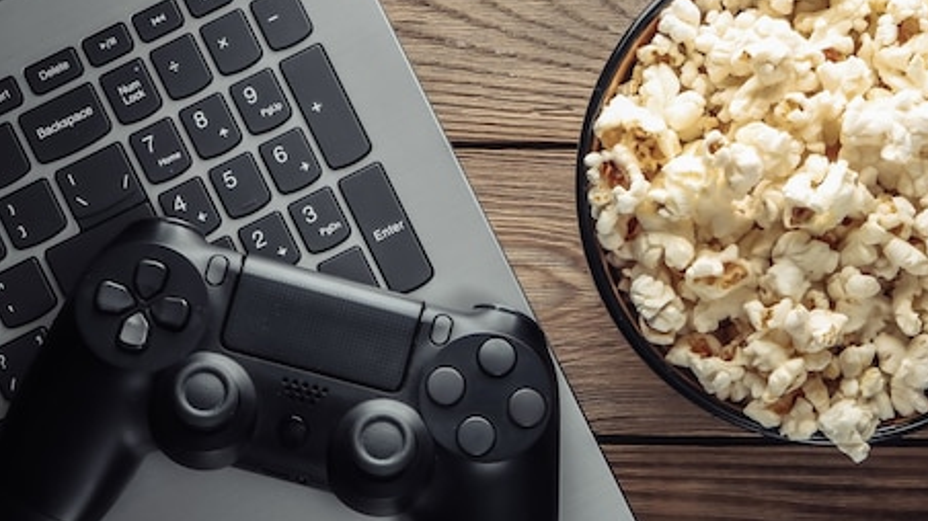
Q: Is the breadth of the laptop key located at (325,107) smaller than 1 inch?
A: Yes.
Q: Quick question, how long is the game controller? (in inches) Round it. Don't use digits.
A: Six inches.
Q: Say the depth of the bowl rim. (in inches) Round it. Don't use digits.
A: Twenty-nine inches.
